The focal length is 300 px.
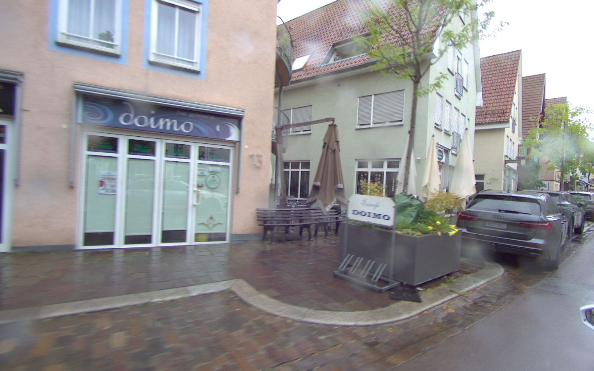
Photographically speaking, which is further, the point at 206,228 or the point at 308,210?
the point at 308,210

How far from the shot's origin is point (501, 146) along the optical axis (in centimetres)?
2117

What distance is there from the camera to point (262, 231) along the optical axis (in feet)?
24.6

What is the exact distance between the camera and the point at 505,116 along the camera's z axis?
20.5 m

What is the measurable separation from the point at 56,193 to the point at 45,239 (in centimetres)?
82

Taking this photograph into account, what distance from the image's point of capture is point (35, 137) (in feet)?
17.8

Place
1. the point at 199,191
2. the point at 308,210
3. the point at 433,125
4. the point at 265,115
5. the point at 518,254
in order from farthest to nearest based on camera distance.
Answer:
the point at 433,125 → the point at 308,210 → the point at 265,115 → the point at 199,191 → the point at 518,254

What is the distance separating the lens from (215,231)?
7.06m

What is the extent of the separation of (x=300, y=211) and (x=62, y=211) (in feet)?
17.6

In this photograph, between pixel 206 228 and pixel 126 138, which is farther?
pixel 206 228

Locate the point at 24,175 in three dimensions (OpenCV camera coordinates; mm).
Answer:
(-4855, -203, 5376)

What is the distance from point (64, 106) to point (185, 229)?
3145 mm

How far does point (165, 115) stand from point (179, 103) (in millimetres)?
384

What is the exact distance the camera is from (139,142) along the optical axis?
6.31 metres

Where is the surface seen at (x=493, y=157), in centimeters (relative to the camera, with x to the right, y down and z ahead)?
(1345, -202, 2107)

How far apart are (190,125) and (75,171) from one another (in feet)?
7.52

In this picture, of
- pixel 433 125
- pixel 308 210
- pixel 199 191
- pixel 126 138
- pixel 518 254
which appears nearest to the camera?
pixel 518 254

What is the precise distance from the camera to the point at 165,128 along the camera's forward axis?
6.32m

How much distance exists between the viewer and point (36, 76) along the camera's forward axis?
5.41 m

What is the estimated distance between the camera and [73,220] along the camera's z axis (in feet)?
18.9

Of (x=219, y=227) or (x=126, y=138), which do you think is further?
(x=219, y=227)

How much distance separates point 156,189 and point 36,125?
2243 millimetres

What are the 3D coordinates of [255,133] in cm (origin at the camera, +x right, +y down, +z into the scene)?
(-105, -124, 726)
